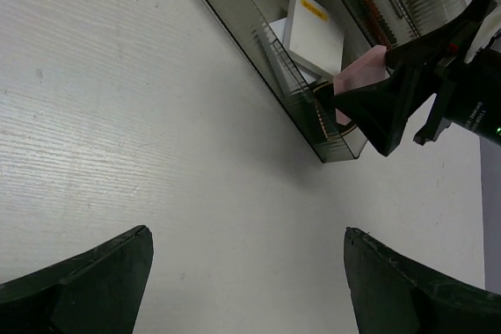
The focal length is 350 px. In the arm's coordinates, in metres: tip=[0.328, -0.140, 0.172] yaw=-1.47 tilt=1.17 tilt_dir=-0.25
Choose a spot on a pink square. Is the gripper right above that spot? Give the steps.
Pink square: at (358, 69)
Spot straight below the gripper: (125, 241)
Error right in the picture ≈ 0.177 m
Error up in the picture ≈ 0.166 m
Picture right, in the arm's axes = (cos(yaw), sin(yaw)) = (cos(-1.47), sin(-1.47)) = (0.101, -0.995)
Picture up, in the arm's axes = (-sin(yaw), cos(yaw)) = (0.995, 0.101)
Move = error right × picture right + error up × picture up = 0.177 × (0.101, -0.995) + 0.166 × (0.995, 0.101) = (0.183, -0.159) m
New position = tip + move = (0.328, -0.140) + (0.183, -0.159) = (0.511, -0.299) m
Distance to move = √(0.183² + (-0.159)²) = 0.242 m
Lined up (within 0.02 m)? 0.242 ≥ 0.02, so no
